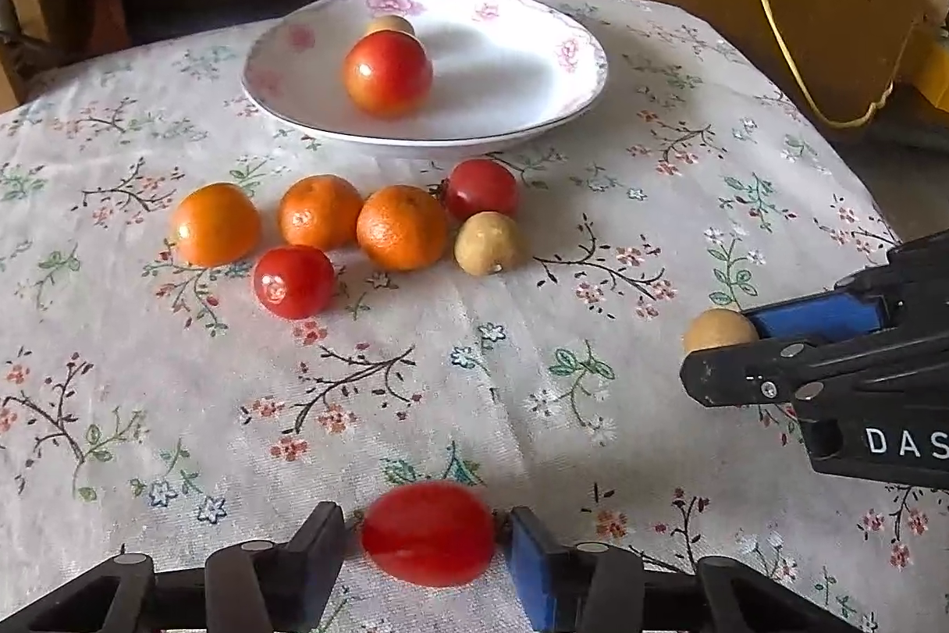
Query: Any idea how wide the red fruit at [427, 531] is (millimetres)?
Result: 33mm
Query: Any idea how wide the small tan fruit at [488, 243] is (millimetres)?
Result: 25mm
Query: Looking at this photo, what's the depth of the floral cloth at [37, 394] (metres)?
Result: 0.183m
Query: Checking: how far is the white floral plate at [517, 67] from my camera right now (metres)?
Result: 0.284m
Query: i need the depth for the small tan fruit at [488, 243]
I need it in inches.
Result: 7.9in
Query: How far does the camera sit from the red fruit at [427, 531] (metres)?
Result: 0.136m
